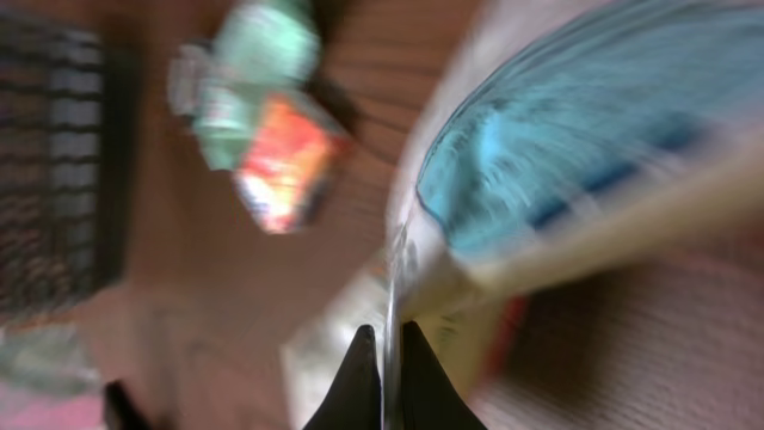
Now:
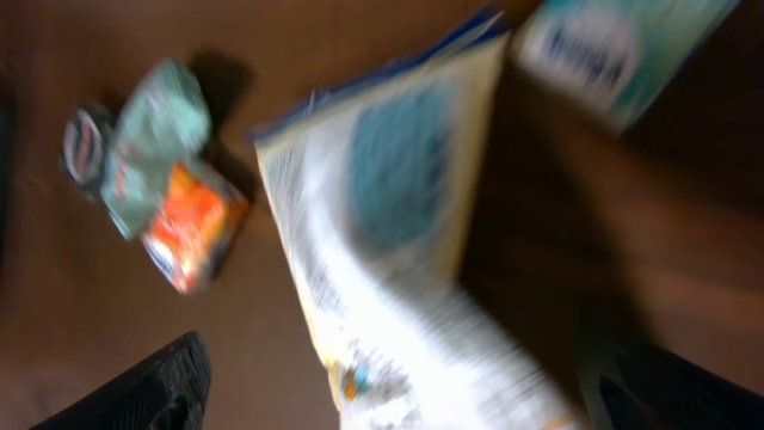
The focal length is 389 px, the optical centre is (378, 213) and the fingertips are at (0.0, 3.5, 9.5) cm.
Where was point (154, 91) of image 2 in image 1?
[255, 5]
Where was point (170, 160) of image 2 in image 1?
[268, 87]
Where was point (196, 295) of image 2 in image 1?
[288, 237]
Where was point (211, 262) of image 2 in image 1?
[308, 203]
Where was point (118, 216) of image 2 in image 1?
[210, 147]
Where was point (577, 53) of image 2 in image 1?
out of view
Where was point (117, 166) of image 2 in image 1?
[214, 93]
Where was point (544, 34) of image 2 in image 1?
out of view
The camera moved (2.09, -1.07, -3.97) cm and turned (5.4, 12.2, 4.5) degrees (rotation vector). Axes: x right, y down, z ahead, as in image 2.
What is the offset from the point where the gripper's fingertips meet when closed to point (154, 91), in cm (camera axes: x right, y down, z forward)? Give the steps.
Same point in image 1: (255, 5)
Lens distortion: small
With the camera's turn undone = (255, 5) rotated by (-5.4, -12.2, -4.5) degrees = (148, 46)
Parallax in y = 46 - 91 = -45 px
Pixels from centre = 46 - 213 = -167 px
Depth = (focal length * move down - pixels from centre * move ahead) / parallax = (389 * (-1.07) - (-167) * (-3.97)) / (-45) = (-416.23 - 662.99) / (-45) = -1079.22 / (-45) = 24.0 cm
Right of the camera ~ -14.0 cm
Down from the camera ~ -7.6 cm
From the fingertips = (right, down, depth) - fingertips = (-14.0, -7.6, 24.0) - (0.0, 3.5, 9.5) = (-14.0, -11.1, 14.5) cm
If I closed now, would that point be between the fingertips? no
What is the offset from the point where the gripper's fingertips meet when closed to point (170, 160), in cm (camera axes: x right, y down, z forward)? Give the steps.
Same point in image 1: (268, 87)
Lens distortion: small
With the camera's turn undone = (268, 87) rotated by (-5.4, -12.2, -4.5) degrees = (166, 130)
Parallax in y = 130 - 160 = -30 px
Pixels from centre = 130 - 213 = -83 px
Depth = (focal length * move down - pixels from centre * move ahead) / parallax = (389 * (-1.07) - (-83) * (-3.97)) / (-30) = (-416.23 - 329.51) / (-30) = -745.74 / (-30) = 24.9 cm
Right of the camera ~ -13.5 cm
Down from the camera ~ -3.4 cm
From the fingertips = (right, down, depth) - fingertips = (-13.5, -3.4, 24.9) - (0.0, 3.5, 9.5) = (-13.5, -6.9, 15.4) cm
If I closed now, would that point be between the fingertips? no
